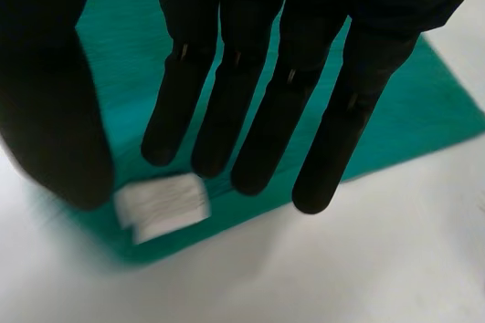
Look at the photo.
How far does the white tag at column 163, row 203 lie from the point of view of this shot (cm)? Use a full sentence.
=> From the lens, the white tag at column 163, row 203 is about 18.8 cm away.
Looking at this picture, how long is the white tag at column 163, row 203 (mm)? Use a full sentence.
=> In the real world, the longest dimension of the white tag at column 163, row 203 is about 52 mm.
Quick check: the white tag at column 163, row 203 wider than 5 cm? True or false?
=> False.
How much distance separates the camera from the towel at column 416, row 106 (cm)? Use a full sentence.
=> Relative to the camera, the towel at column 416, row 106 sits at a depth of 29.9 cm.
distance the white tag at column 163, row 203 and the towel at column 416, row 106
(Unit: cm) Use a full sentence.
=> From the white tag at column 163, row 203 to the towel at column 416, row 106 it is 24.7 cm.
